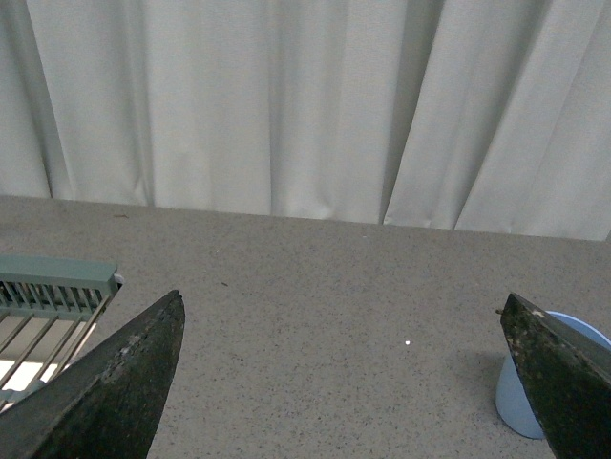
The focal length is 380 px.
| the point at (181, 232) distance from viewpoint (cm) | 60.7 |
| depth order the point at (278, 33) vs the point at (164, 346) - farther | point at (278, 33) |
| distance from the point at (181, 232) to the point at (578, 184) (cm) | 64.3 |
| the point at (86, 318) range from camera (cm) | 48.1 |
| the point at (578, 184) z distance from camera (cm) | 61.1 |
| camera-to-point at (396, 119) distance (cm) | 57.9 |
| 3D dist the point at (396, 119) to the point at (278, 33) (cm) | 21.1 |
